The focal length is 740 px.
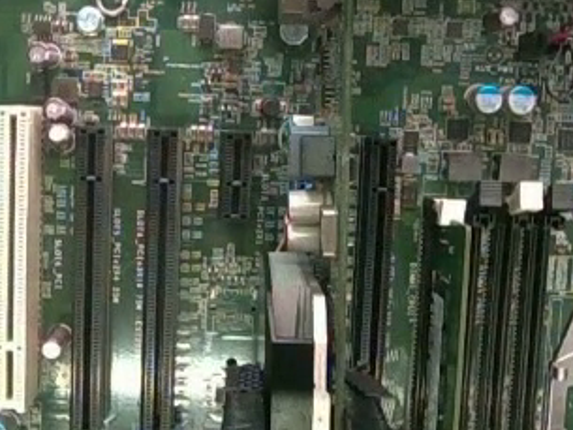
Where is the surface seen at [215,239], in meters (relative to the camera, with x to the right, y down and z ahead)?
(-0.021, 0.007, 0.218)

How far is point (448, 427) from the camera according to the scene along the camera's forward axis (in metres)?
0.229

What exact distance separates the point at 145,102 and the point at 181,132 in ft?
0.044

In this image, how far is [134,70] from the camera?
0.210 metres

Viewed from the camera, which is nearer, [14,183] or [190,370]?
[14,183]

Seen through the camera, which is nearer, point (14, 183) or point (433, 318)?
point (14, 183)

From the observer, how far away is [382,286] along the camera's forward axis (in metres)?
0.221

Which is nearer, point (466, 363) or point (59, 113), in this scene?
point (59, 113)

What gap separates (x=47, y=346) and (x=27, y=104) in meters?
0.070

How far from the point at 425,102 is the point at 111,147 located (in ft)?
0.301

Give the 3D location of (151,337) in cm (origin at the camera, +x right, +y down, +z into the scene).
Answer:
(-4.0, 3.6, 22.0)

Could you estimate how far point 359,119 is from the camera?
216mm

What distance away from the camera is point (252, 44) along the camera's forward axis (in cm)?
21.1

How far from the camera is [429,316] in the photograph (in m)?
0.225

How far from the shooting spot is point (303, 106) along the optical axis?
21.4 cm

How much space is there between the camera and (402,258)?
22.2 centimetres

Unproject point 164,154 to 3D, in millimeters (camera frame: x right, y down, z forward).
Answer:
(-35, -18, 212)

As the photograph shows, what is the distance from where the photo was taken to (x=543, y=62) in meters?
0.215

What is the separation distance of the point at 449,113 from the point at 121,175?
98mm

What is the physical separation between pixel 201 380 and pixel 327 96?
92 millimetres
